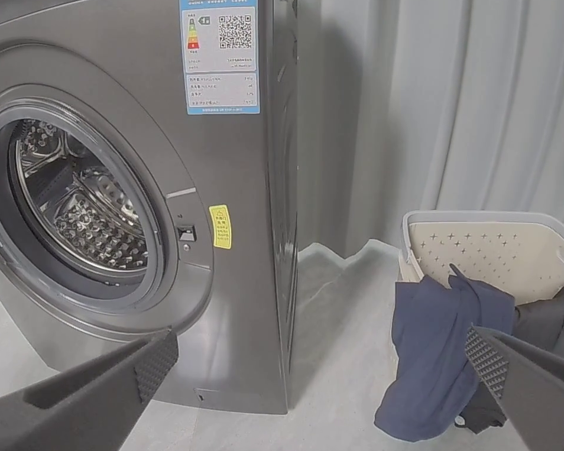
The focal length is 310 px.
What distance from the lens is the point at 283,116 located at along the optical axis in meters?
0.343

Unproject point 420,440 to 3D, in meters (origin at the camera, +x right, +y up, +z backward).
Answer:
(0.231, -0.390, -0.460)

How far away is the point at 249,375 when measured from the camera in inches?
19.50

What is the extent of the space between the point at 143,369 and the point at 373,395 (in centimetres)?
66.5

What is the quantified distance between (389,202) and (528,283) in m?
0.481

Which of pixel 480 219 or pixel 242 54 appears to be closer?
pixel 242 54

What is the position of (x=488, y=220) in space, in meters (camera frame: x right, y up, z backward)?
(0.437, 0.000, -0.569)

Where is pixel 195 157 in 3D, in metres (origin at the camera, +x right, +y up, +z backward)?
(-0.083, 0.064, -0.287)

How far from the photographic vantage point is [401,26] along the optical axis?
2.194 feet

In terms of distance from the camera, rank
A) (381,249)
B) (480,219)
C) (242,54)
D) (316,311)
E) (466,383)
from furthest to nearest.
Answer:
(381,249)
(316,311)
(480,219)
(466,383)
(242,54)

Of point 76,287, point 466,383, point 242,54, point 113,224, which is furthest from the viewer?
point 113,224

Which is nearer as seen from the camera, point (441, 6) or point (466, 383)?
point (466, 383)

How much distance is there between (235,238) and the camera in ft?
1.099

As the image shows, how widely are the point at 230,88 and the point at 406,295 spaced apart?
0.374 m

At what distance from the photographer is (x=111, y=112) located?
278 millimetres

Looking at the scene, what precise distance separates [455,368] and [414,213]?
0.995 ft

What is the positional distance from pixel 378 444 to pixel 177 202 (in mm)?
580

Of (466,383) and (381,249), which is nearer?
(466,383)

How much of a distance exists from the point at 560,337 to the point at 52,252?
0.853m

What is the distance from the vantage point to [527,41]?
61.6 centimetres

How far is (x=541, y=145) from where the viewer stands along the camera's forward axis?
723 millimetres

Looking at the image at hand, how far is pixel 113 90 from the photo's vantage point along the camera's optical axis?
0.261 metres

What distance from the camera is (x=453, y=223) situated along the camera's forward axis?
57.9 centimetres
